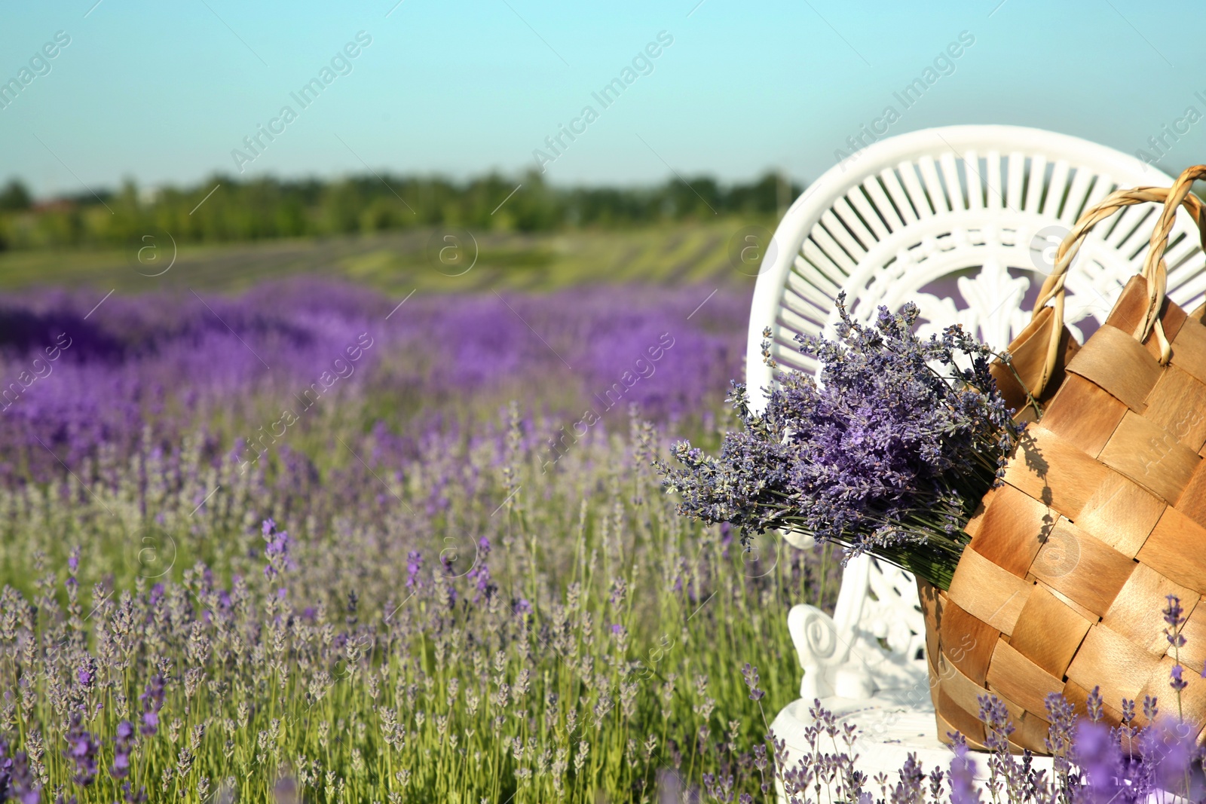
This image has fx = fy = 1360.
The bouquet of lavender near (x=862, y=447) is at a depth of 96.7 centimetres.
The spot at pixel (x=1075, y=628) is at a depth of 95.1 centimetres.
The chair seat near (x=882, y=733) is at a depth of 112.8 centimetres.
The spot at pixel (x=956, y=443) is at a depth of 97.6 centimetres.
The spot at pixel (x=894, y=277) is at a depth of 132.0 centimetres.
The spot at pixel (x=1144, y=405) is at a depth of 96.4 centimetres.
